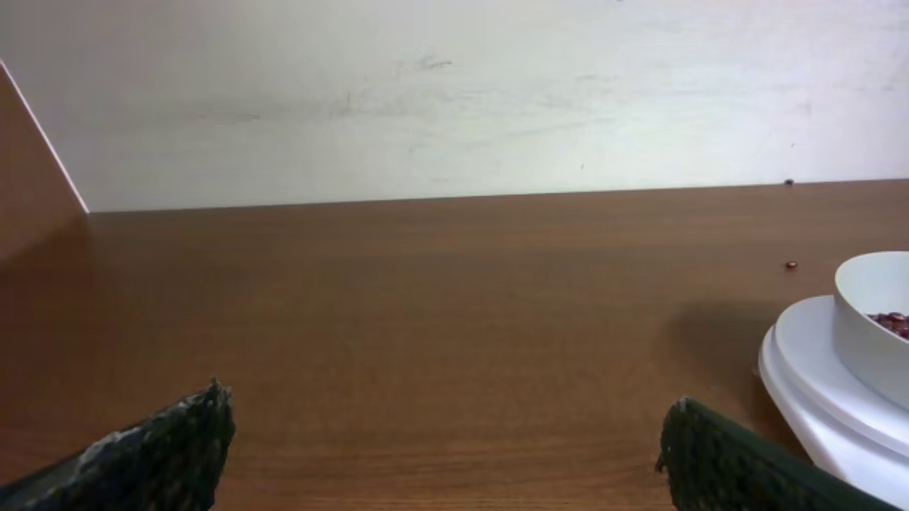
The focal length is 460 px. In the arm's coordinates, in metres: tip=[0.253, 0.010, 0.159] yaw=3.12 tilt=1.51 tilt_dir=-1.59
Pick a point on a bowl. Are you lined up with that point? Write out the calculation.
Bowl: pixel (872, 276)
Where the gripper would land if lowered straight down: below the image
Error right in the image ≈ 0.263 m
Error up in the image ≈ 0.185 m
Image right, in the arm's axes = (cos(yaw), sin(yaw)) = (cos(3.12), sin(3.12)) = (-1.000, 0.022)
Image up, in the arm's axes = (-sin(yaw), cos(yaw)) = (-0.022, -1.000)
Move = error right × image right + error up × image up = 0.263 × (-1.000, 0.022) + 0.185 × (-0.022, -1.000) = (-0.267, -0.179) m
Goal = tip + move = (0.253, 0.010) + (-0.267, -0.179) = (-0.014, -0.169) m
Length of the move = √((-0.267)² + (-0.179)²) = 0.321 m
Lined up (within 0.02 m)? 0.321 ≥ 0.02, so no
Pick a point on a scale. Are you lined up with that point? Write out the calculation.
Scale: pixel (850, 426)
Where the gripper would land if lowered straight down: below the image
Error right in the image ≈ 0.205 m
Error up in the image ≈ 0.104 m
Image right, in the arm's axes = (cos(yaw), sin(yaw)) = (cos(3.12), sin(3.12)) = (-1.000, 0.022)
Image up, in the arm's axes = (-sin(yaw), cos(yaw)) = (-0.022, -1.000)
Move = error right × image right + error up × image up = 0.205 × (-1.000, 0.022) + 0.104 × (-0.022, -1.000) = (-0.207, -0.099) m
Goal = tip + move = (0.253, 0.010) + (-0.207, -0.099) = (0.046, -0.089) m
Length of the move = √((-0.207)² + (-0.099)²) = 0.229 m
Lined up (within 0.02 m)? 0.229 ≥ 0.02, so no
